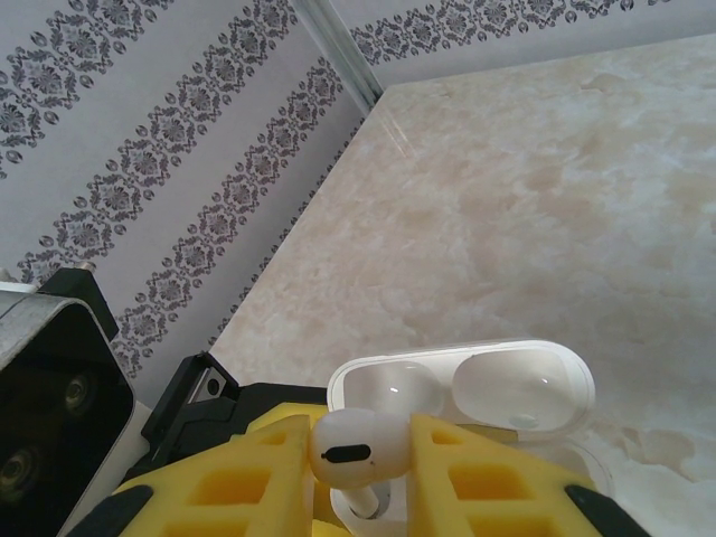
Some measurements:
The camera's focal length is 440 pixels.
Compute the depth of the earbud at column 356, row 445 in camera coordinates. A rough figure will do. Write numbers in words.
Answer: seventy-nine millimetres
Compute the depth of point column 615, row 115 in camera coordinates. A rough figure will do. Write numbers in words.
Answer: four hundred fifty-seven millimetres
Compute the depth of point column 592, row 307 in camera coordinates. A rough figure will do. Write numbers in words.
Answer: three hundred sixty millimetres
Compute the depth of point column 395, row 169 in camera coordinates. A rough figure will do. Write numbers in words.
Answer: six hundred twenty millimetres
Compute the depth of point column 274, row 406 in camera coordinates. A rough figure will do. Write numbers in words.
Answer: one hundred twenty-nine millimetres
